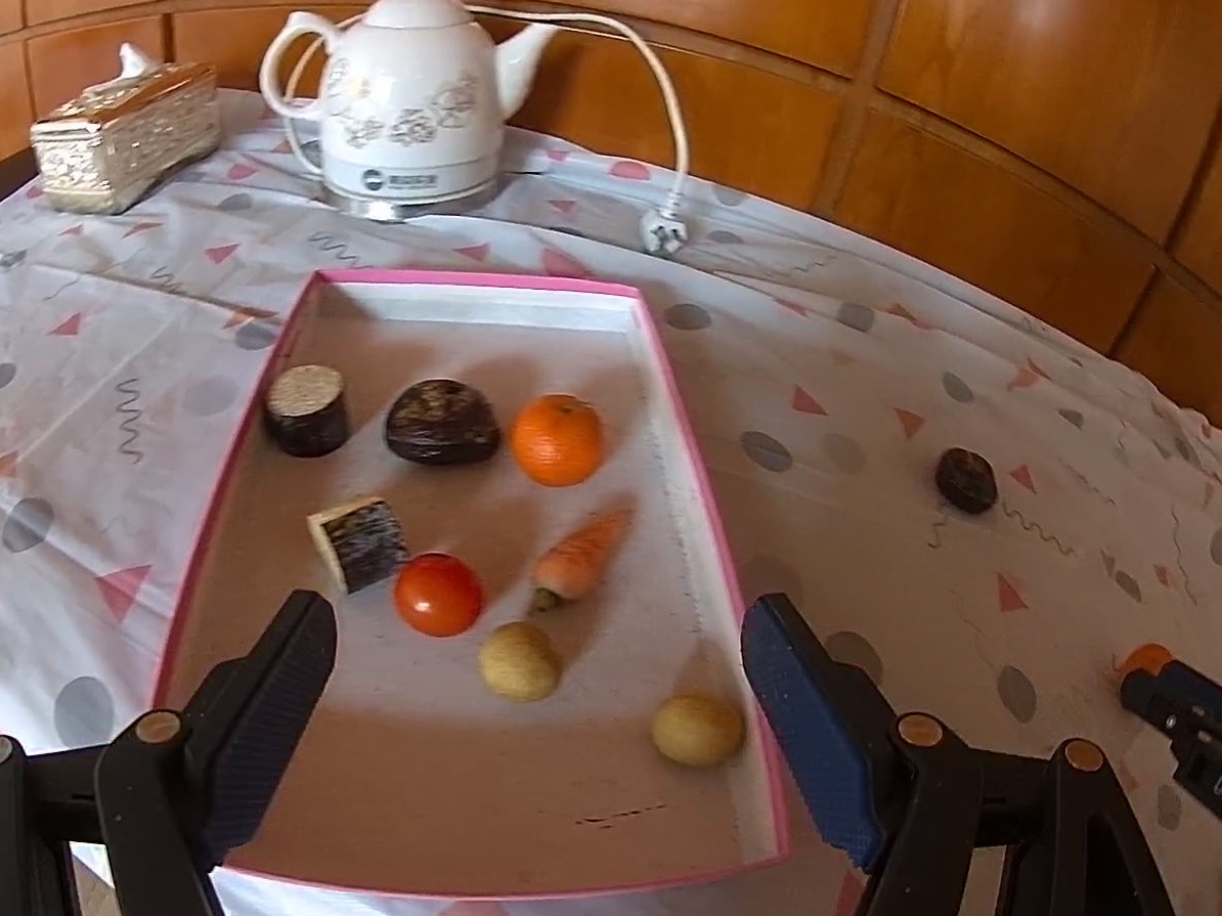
### If the wrist camera rolled 180 degrees about its lens axis, on which side of the dark round fruit seen at 965,479 would the white kettle appear, right or left?
right

### A robot computes the horizontal offset from the dark round fruit seen at 965,479 to the tomato seen at 437,590 in image pixels, with x increasing rightward. Is that offset negative or positive?
negative

### If I tell someone to run a cable straight from the camera to one object, which needs more cable, the dark round fruit seen at 965,479 or the tomato seen at 437,590?
the dark round fruit

### Within the frame, could more equal-width items be lined up side by side to the right of the pink-rimmed tray seen at 420,783 than to its left?
yes

